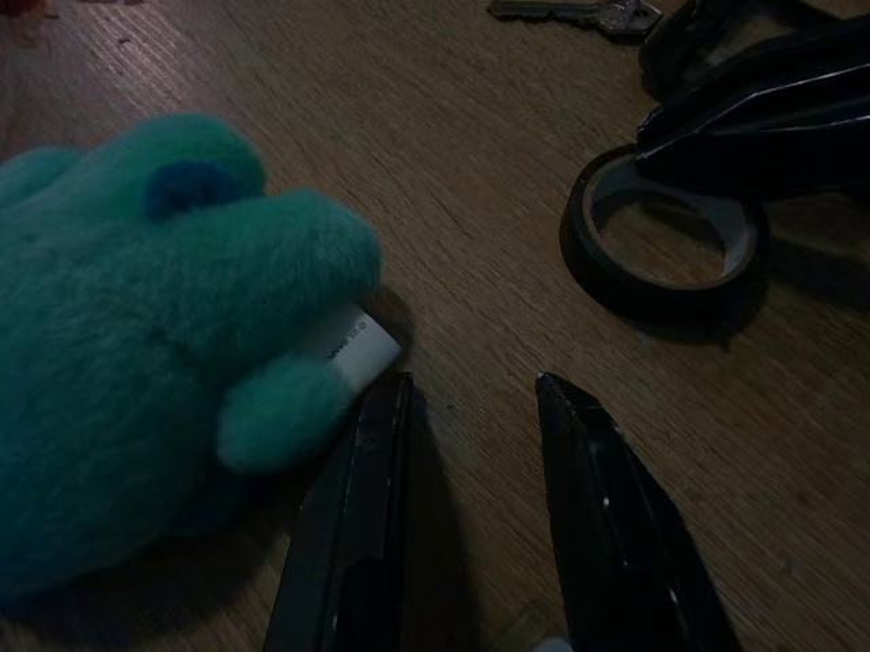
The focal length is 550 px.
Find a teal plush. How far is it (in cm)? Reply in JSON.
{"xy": [150, 328], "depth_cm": 8.1}
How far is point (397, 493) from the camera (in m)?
0.075
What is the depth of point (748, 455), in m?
0.117
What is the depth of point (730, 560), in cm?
10.8
